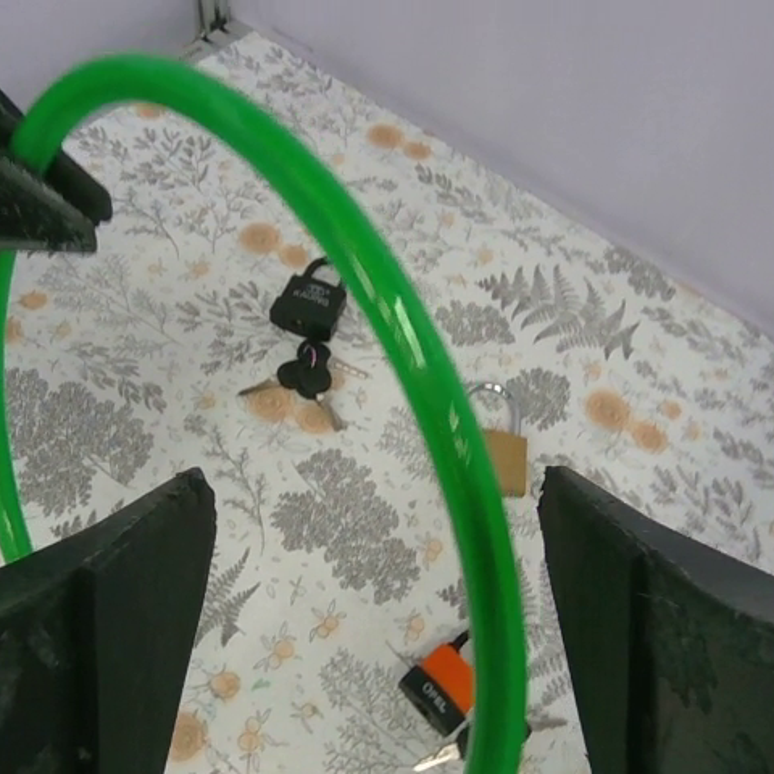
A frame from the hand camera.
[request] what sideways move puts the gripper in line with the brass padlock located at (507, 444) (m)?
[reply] right: 0.103 m
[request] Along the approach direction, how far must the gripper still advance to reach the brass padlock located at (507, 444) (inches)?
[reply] ~9.7 in
